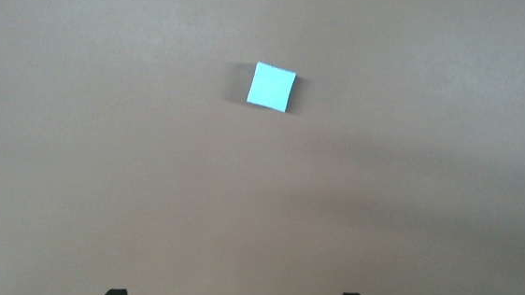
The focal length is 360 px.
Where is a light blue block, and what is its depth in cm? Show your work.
Pixel: (272, 81)
Opposite edges: (265, 107), (277, 67)
Apparent size = √((277 - 265)² + (107 - 67)²) = 42 px
Physical size ≈ 5.9 cm
Depth = focal length · physical size / apparent size = 360 · 5.9 / 42 = 50.6 cm
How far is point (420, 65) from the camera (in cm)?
58.2
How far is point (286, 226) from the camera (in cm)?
65.8
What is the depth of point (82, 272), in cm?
69.5
